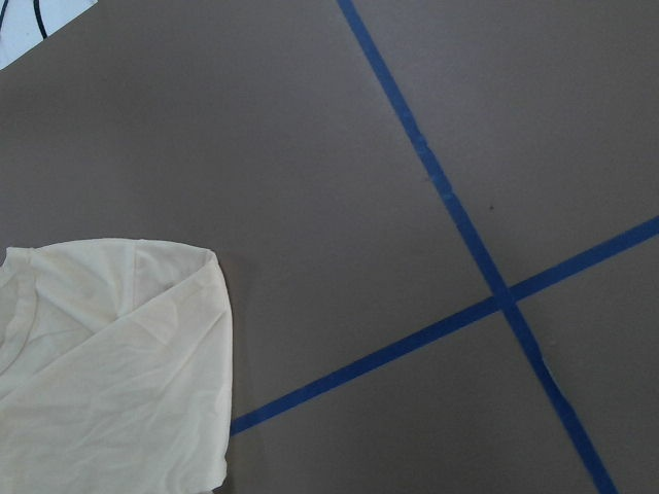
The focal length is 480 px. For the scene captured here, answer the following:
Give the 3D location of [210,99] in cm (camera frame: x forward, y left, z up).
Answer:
(39.6, 10.0, 12.2)

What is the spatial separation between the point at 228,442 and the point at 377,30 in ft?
1.07

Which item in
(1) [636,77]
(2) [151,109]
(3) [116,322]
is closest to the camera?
(1) [636,77]

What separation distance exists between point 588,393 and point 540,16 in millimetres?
254

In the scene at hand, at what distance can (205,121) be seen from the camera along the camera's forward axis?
393mm

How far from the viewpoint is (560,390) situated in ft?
0.96

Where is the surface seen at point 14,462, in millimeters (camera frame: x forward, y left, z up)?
(383, 256, -176)

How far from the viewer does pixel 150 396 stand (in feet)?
1.16

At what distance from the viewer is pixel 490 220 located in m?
0.32

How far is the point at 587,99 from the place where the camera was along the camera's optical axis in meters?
0.32

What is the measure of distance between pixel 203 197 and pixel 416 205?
0.17 m

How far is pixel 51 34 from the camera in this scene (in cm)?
45.8

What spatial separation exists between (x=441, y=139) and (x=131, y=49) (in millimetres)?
291

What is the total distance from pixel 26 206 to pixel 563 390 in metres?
0.46

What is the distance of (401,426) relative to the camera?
0.31 meters

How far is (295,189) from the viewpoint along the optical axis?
36.2cm

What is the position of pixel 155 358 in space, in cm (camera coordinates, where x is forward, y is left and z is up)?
(35.8, 13.1, -8.5)

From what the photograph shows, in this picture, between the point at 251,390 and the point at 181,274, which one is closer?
the point at 251,390

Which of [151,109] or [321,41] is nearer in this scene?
[321,41]

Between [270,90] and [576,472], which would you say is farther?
[270,90]

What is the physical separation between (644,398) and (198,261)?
0.31 metres

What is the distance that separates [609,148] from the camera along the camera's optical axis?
1.006 ft

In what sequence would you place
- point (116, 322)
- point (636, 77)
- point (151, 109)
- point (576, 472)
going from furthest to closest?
point (151, 109) → point (116, 322) → point (636, 77) → point (576, 472)
